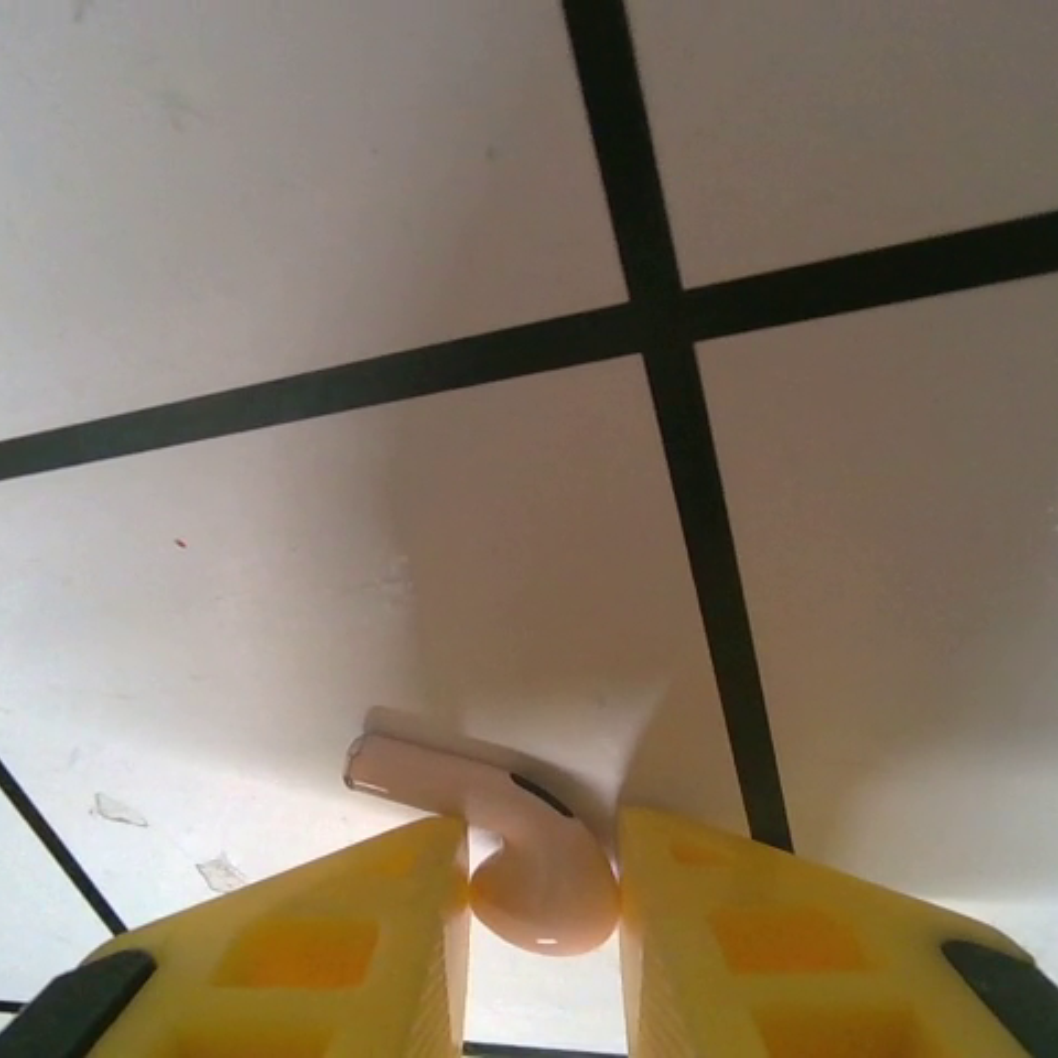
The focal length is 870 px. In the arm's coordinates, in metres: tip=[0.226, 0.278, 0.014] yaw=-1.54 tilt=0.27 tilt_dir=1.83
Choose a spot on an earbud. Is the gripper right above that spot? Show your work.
Earbud: at (545, 893)
Spot straight below the gripper: (541, 859)
Offset right in the picture ≈ 0.001 m
Offset up in the picture ≈ -0.003 m
Picture right, in the arm's axes = (cos(yaw), sin(yaw)) = (cos(-1.54), sin(-1.54)) = (0.031, -1.000)
Picture up, in the arm's axes = (-sin(yaw), cos(yaw)) = (1.000, 0.031)
Move = offset right × picture right + offset up × picture up = 0.001 × (0.031, -1.000) + (-0.003) × (1.000, 0.031) = (-0.003, -0.001) m
Goal = tip + move = (0.226, 0.278) + (-0.003, -0.001) = (0.223, 0.277) m
Length of the move = √((-0.003)² + (-0.001)²) = 0.003 m
Lined up (within 0.02 m)? 0.003 < 0.02, so yes
